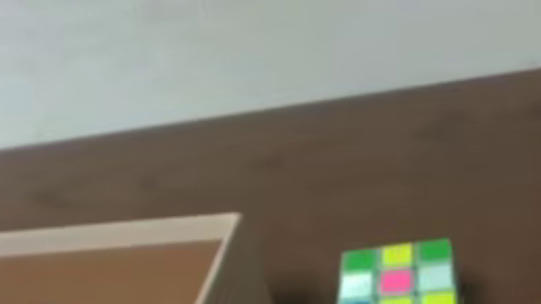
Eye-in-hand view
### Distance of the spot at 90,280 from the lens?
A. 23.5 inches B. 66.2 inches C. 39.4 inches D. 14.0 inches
D

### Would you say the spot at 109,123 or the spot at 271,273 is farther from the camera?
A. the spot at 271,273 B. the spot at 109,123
B

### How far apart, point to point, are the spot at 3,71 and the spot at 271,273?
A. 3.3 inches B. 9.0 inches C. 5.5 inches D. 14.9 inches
D

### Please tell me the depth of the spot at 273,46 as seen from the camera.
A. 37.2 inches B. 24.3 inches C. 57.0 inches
B

